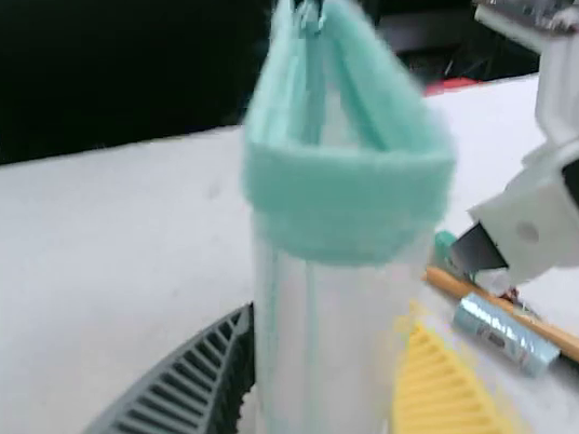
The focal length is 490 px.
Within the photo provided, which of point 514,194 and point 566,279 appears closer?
point 514,194

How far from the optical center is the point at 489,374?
28.8cm

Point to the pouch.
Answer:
(342, 197)

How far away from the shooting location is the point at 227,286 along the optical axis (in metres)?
0.345

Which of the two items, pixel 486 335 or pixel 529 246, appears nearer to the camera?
pixel 529 246

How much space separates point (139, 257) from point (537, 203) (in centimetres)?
27.8

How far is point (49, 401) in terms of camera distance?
0.276 m

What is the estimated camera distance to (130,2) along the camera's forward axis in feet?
1.982

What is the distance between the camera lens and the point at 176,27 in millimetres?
649

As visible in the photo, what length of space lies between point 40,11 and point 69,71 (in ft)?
0.270

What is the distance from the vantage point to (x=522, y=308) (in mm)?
323

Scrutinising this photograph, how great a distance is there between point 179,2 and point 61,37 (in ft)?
0.496

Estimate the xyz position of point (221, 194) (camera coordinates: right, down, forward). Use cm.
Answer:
(-6.0, -2.0, 43.4)

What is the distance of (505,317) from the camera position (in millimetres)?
306

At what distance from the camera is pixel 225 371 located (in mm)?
106

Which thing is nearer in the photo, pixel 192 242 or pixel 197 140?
pixel 192 242

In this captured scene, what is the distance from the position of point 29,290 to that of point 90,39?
0.389m

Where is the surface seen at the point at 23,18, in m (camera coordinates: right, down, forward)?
(-0.307, -0.228, 0.568)
